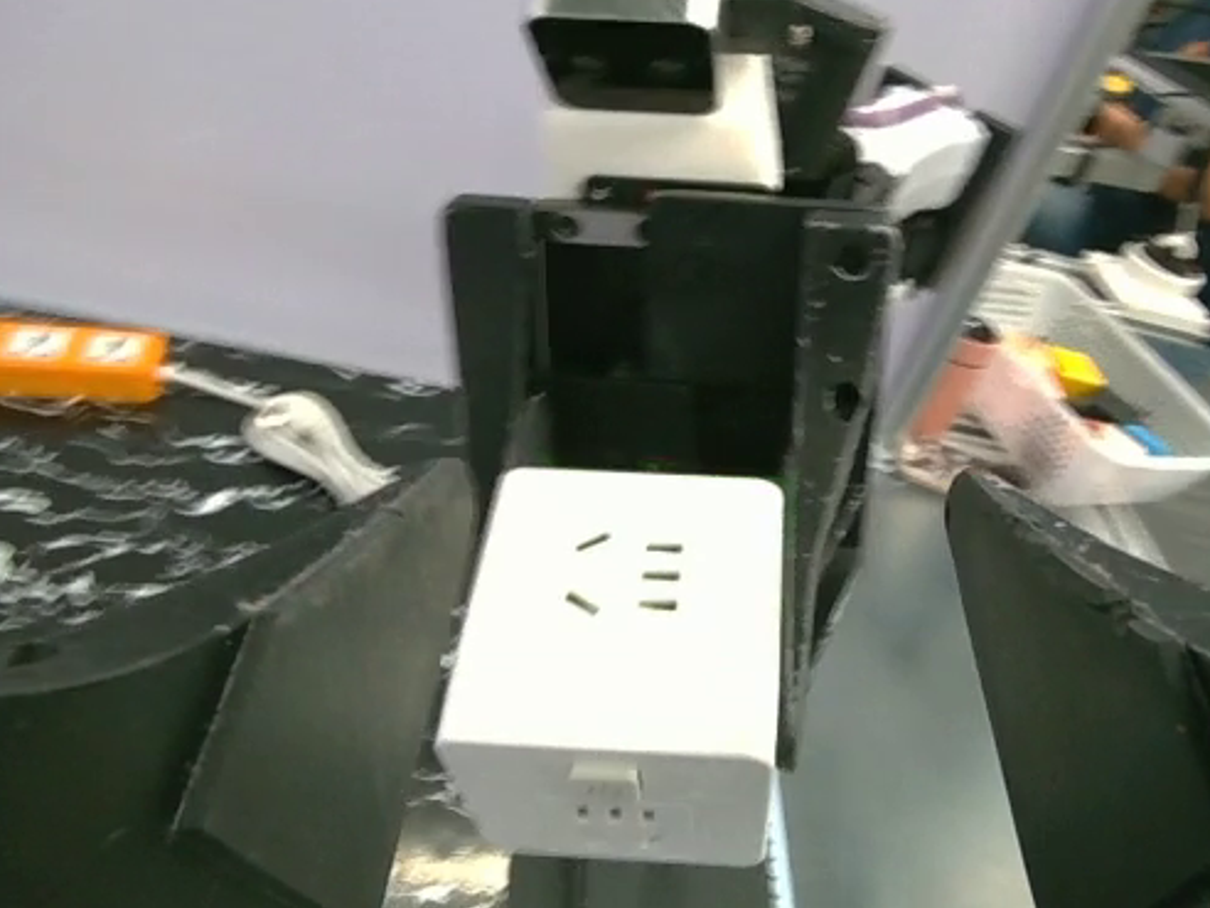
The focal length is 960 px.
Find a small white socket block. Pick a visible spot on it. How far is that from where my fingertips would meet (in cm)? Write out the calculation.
Where the fingertips would meet: pixel (707, 490), depth ~ 14.9 cm
Small white socket block: pixel (613, 682), depth ~ 16.8 cm
Ahead = object depth - fingertip depth = 16.8 - 14.9 = 1.9 cm
Right of the fingertips ~ -1.7 cm
Down from the fingertips ~ 3.6 cm
Straight-line distance = sqrt(ahead**2 + right**2 + down**2) = sqrt(1.9**2 + (-1.7)**2 + 3.6**2) = 4.4 cm
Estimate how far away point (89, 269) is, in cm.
81.0
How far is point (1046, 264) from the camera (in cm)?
139.2
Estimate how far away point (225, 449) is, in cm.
72.2
